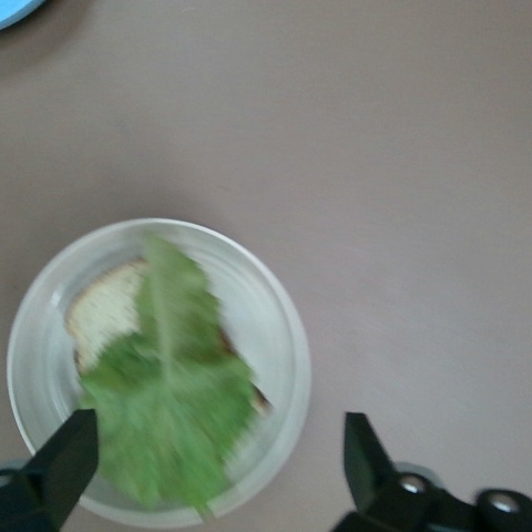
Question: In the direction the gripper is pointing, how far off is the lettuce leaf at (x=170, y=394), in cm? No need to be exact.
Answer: 10 centimetres

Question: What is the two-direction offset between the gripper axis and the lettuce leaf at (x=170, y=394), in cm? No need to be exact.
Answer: 4 centimetres to the left, then 3 centimetres down

